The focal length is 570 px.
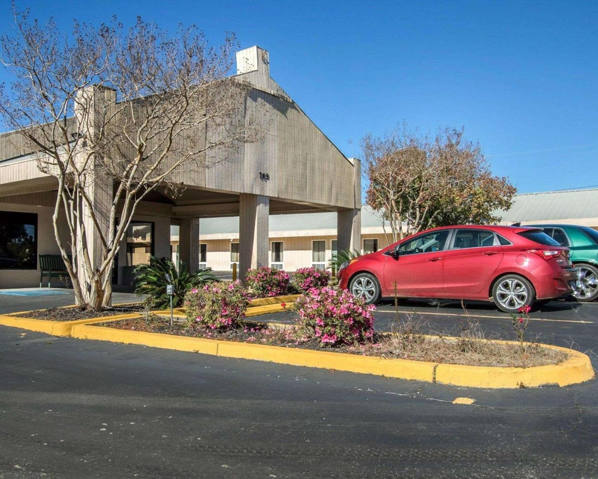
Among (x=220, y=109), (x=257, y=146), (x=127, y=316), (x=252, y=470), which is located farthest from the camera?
(x=257, y=146)

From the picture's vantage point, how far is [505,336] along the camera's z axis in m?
8.05

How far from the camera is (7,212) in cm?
1830

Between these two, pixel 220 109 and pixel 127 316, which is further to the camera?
pixel 220 109

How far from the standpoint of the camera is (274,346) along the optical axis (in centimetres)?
731

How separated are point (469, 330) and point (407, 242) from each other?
4.69 meters

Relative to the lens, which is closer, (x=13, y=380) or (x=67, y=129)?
(x=13, y=380)

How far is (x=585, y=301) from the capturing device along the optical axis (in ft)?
41.2

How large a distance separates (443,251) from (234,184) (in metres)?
6.41

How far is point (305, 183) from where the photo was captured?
18.1 metres

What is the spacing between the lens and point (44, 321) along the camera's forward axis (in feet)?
31.7

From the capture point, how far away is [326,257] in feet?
118

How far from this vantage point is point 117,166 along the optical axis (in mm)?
12148

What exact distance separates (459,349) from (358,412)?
212cm

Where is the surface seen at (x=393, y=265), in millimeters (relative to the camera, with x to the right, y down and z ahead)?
(1951, 525, 11805)

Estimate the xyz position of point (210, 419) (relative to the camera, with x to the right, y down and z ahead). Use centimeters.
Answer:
(-73, 150, 479)

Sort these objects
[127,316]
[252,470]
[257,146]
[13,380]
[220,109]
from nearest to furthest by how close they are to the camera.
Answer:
1. [252,470]
2. [13,380]
3. [127,316]
4. [220,109]
5. [257,146]

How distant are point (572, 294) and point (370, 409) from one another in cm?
828

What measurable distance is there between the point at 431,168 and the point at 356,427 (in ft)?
59.9

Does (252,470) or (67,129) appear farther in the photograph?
(67,129)

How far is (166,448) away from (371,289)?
842 cm

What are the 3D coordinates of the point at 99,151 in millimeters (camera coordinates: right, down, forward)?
(-3738, -1636, 10742)

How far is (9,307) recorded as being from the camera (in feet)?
41.4
